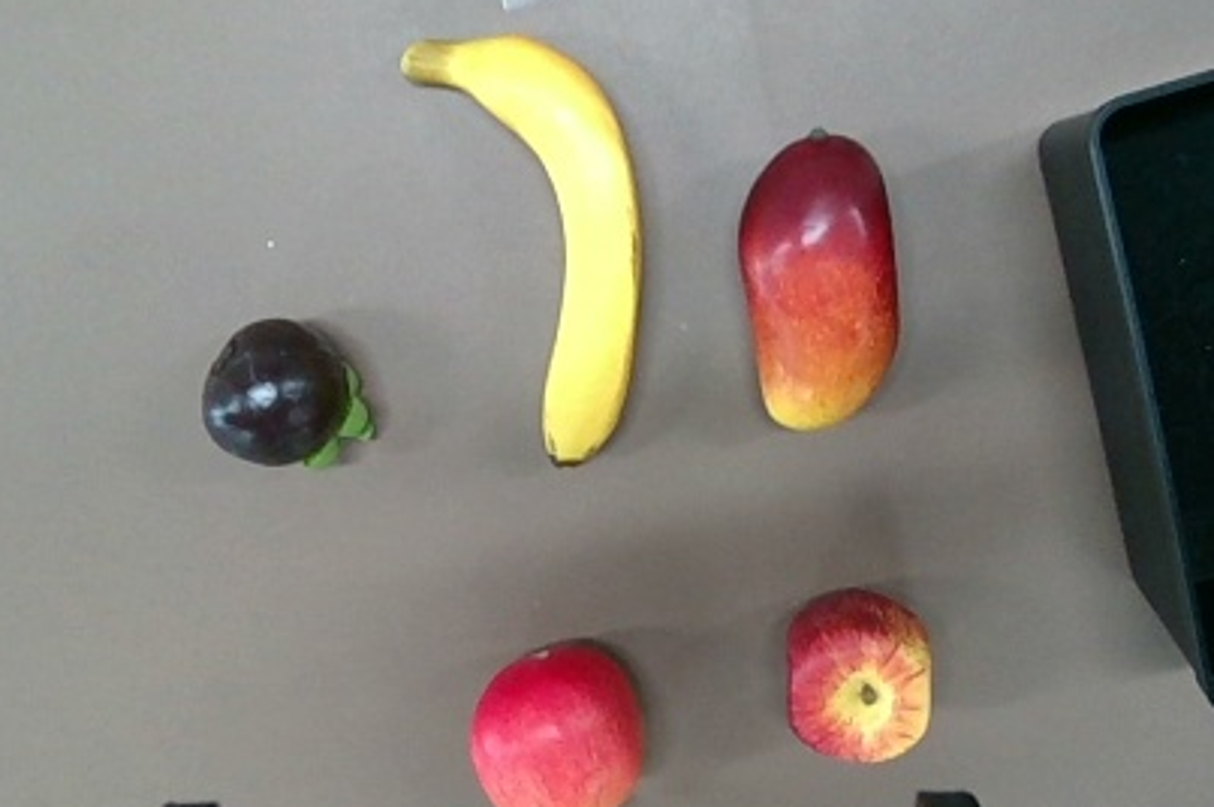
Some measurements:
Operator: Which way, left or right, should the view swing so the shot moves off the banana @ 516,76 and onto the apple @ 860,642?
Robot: right
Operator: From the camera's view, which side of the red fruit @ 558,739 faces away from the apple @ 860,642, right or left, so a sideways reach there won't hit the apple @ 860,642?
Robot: left
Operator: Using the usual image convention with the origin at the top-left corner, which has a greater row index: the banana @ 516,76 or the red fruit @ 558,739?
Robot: the red fruit
